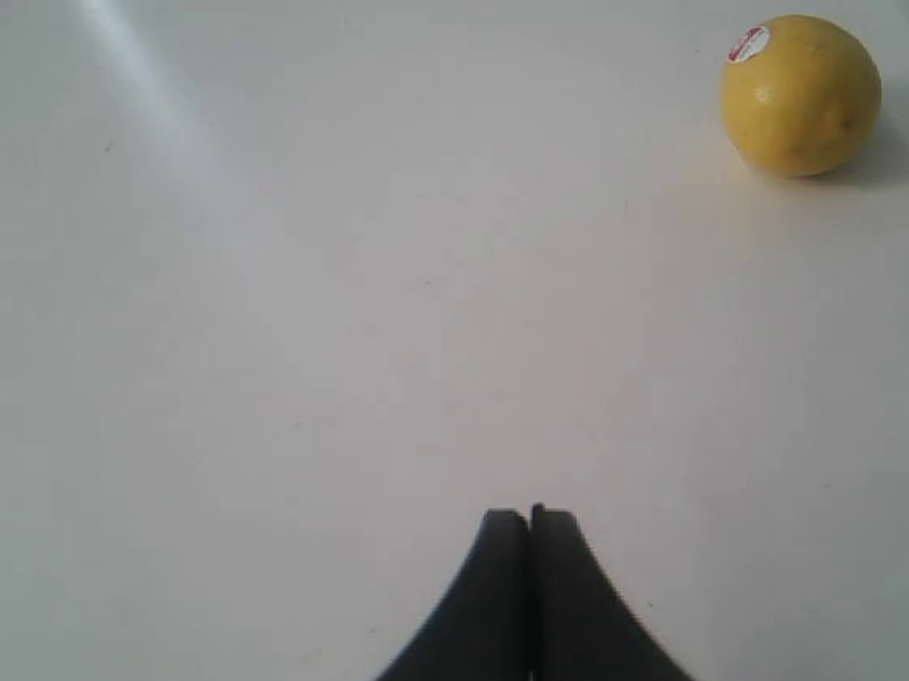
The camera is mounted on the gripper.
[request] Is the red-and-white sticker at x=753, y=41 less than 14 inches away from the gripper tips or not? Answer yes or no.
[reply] yes
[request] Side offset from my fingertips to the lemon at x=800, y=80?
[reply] For the lemon at x=800, y=80: 3.9 inches to the right.
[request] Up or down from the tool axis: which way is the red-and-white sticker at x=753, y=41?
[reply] To aim directly at the red-and-white sticker at x=753, y=41, the end effector must shift, in its own frame, up.
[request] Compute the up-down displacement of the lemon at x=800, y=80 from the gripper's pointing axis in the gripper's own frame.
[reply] 2.5 inches up in the wrist view.
